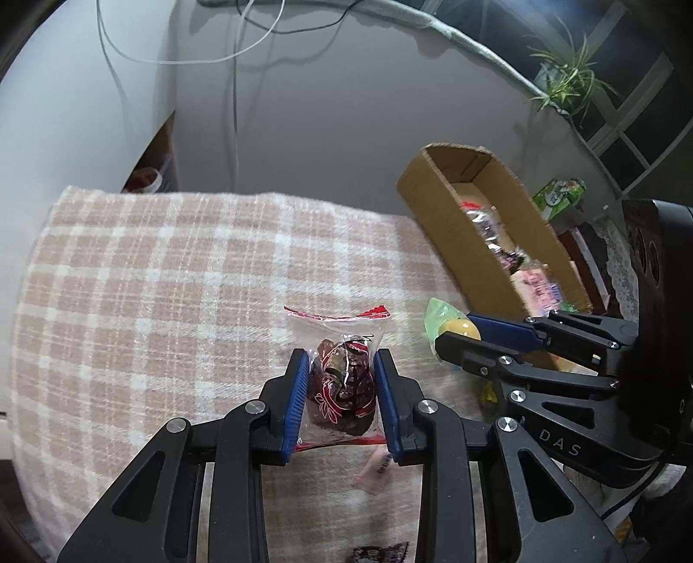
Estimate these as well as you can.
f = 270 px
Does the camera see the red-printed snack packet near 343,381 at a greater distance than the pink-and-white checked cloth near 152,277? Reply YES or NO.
NO
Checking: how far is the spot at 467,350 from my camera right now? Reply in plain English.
From the viewpoint of this photo, the spot at 467,350 is 13.2cm away.
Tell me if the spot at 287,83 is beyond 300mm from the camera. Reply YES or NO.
YES
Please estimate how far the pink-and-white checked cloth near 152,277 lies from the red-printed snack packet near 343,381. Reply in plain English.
The direct distance between the pink-and-white checked cloth near 152,277 and the red-printed snack packet near 343,381 works out to 15.4cm.
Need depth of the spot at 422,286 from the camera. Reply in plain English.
The spot at 422,286 lies at roughly 23.0cm from the camera.
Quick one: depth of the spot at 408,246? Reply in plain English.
From the lens, the spot at 408,246 is about 24.4cm away.
